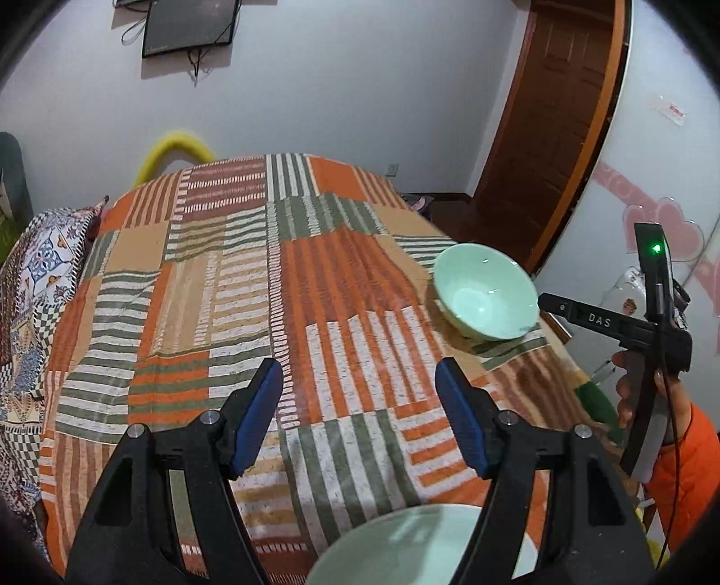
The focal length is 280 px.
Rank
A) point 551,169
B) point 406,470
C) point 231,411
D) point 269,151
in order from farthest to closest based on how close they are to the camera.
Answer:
1. point 551,169
2. point 269,151
3. point 406,470
4. point 231,411

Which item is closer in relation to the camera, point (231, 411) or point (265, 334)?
point (231, 411)

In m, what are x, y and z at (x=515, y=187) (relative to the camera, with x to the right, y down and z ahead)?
(1.140, -0.762, 1.708)

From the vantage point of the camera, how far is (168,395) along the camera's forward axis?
0.742 feet

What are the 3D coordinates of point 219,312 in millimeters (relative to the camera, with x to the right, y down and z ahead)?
(-174, 27, 311)

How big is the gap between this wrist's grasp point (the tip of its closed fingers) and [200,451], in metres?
0.085

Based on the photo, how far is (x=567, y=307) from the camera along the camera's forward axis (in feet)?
0.665

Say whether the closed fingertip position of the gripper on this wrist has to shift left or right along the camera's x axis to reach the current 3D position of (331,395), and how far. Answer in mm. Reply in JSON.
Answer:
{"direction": "left", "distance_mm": 25}

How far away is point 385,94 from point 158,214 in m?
1.339

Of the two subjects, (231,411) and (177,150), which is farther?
(177,150)

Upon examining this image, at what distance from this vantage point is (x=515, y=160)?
5.345ft

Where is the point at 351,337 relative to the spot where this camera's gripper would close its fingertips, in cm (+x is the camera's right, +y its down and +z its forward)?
(-0.9, 1.2, 14.8)

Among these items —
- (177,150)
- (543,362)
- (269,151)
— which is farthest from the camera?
(269,151)

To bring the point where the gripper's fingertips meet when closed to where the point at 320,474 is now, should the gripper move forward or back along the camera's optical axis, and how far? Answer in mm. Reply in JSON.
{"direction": "forward", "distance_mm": 53}

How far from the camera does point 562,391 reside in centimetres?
23.8

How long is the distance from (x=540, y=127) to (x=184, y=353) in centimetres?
216.1

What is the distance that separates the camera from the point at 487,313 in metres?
0.322

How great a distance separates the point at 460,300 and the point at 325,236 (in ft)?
0.718

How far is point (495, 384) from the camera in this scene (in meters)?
0.254

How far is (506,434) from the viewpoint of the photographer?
0.226 feet

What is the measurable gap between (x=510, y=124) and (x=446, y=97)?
585mm

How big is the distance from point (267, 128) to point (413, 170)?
3.324 feet

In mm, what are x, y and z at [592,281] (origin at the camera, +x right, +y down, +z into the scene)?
(1031, -46, 910)

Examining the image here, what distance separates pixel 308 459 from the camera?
192mm

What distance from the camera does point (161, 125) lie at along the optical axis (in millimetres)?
799

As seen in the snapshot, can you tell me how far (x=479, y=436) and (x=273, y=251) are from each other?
0.377 metres
